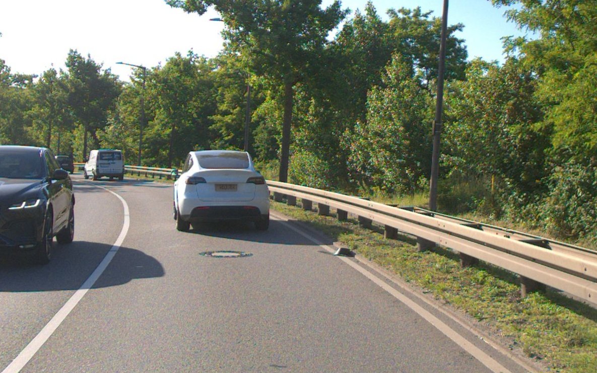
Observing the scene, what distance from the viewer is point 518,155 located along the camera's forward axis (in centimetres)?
1772

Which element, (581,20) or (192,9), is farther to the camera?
(192,9)

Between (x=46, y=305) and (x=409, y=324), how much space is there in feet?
12.2

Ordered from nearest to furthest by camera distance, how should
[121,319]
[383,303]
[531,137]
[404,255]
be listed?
[121,319] < [383,303] < [404,255] < [531,137]

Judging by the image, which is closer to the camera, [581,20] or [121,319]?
[121,319]

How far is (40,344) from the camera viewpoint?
6.73 m

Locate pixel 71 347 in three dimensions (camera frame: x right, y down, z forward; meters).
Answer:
(-1.85, 1.25, 6.62)

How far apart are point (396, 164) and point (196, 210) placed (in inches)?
723

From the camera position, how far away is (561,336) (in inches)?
257

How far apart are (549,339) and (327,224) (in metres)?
10.1

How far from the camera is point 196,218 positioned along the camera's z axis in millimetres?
15825

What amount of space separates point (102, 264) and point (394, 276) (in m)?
4.09

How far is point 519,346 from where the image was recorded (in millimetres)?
6543

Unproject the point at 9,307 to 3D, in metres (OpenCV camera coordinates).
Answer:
(-2.95, 1.18, 8.24)

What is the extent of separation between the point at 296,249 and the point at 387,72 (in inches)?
1030

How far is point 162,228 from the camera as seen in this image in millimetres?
17432

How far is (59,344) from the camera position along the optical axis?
6.71 meters

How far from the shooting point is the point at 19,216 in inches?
446

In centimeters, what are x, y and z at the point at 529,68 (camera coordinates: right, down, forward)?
(516, -252, 1828)

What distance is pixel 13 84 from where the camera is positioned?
55.6 meters

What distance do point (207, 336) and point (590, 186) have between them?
10.5 metres

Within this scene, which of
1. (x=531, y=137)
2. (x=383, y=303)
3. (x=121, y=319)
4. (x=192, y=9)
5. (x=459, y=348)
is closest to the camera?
(x=459, y=348)

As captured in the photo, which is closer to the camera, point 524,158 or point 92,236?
point 92,236
